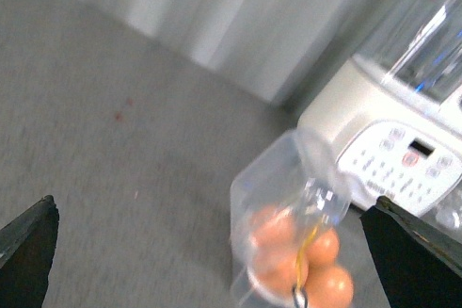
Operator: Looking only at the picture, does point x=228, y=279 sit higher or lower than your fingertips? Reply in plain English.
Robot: In the picture, point x=228, y=279 appears lower than the fingertips.
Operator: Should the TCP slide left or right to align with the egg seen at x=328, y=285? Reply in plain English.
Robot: From what I can see, right.
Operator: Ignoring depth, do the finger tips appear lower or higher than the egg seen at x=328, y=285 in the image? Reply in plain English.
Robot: The finger tips are higher in the image.
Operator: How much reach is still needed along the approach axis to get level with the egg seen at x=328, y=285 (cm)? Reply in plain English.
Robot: About 11 centimeters.
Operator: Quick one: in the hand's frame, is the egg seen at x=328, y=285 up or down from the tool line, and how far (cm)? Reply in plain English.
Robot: Move 18 centimeters down.
